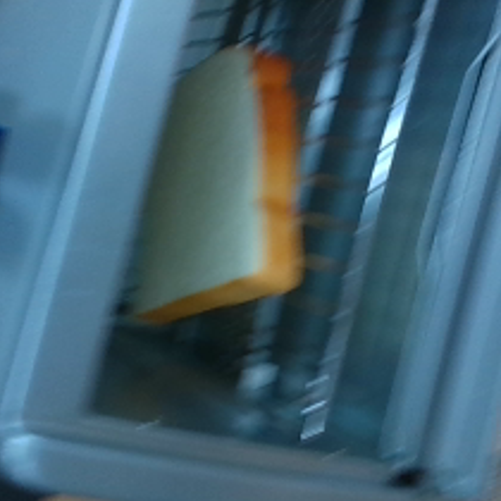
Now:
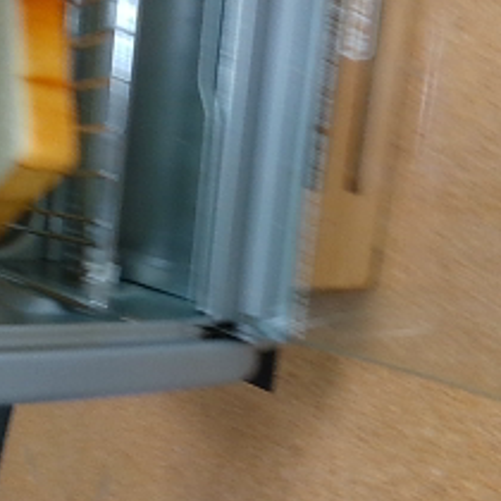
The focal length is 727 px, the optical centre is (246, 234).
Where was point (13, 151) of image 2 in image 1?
[239, 269]
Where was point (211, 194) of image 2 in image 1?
[416, 342]
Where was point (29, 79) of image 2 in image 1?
[264, 204]
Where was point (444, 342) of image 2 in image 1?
out of view
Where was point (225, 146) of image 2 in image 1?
[438, 300]
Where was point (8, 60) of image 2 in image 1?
[241, 181]
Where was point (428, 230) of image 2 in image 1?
out of view
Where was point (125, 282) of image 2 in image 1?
[277, 395]
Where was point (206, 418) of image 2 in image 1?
out of view
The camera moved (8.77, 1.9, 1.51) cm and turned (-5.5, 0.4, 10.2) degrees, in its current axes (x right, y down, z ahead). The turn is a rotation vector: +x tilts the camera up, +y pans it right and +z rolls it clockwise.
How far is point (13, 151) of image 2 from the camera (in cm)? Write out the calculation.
In image 1: (239, 269)
Lens distortion: small
Corrected for the turn = (239, 269) rotated by (5.5, -0.4, -10.2) degrees = (234, 201)
Parallax in x = 234 - 13 = 221 px
Pixels from centre = 234 - 246 = -12 px
Depth = (focal length · move right - pixels from centre · move ahead) / parallax = (727 · 8.77 - (-12) · 1.51) / 221 = (6375.79 - (-18.12)) / 221 = 6393.91 / 221 = 28.9 cm
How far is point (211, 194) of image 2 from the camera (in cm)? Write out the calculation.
In image 1: (416, 342)
Lens distortion: small
Corrected for the turn = (416, 342) rotated by (5.5, -0.4, -10.2) degrees = (420, 241)
Parallax in x = 420 - 211 = 209 px
Pixels from centre = 420 - 246 = 174 px
Depth = (focal length · move right - pixels from centre · move ahead) / parallax = (727 · 8.77 - 174 · 1.51) / 209 = (6375.79 - 262.74) / 209 = 6113.05 / 209 = 29.2 cm
